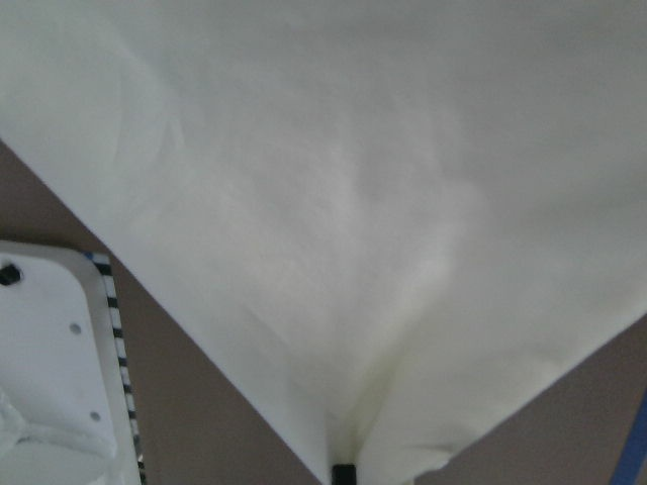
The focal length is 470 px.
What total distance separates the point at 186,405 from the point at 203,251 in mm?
104

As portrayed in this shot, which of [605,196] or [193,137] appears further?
[193,137]

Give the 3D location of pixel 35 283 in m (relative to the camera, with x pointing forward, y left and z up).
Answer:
(0.240, 0.149, -0.022)

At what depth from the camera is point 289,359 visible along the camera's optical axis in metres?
0.209

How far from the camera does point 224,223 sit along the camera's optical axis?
0.204m

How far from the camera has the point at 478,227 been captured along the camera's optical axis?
0.190m

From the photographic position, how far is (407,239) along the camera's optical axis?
0.194m

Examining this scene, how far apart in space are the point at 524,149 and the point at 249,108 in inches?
4.34

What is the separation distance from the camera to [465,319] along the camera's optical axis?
19.0 cm

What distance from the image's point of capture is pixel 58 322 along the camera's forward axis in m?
0.249

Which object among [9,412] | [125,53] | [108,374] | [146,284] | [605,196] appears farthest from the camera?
[9,412]

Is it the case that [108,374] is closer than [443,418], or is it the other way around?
[443,418]

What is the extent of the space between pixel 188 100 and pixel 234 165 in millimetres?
33

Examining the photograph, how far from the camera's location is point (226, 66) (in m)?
0.190

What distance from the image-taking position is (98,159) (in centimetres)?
21.0

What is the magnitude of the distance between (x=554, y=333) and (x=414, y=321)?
0.054 metres

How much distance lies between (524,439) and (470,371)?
64 mm

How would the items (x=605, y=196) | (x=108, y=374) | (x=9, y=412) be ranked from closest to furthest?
1. (x=605, y=196)
2. (x=108, y=374)
3. (x=9, y=412)

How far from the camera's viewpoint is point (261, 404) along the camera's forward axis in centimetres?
21.6

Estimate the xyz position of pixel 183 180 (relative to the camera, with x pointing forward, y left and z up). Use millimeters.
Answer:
(205, 62, 27)

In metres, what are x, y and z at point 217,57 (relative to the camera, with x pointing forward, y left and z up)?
(0.188, 0.043, 0.074)

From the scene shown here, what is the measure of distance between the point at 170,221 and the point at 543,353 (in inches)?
6.53

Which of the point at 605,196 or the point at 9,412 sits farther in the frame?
the point at 9,412
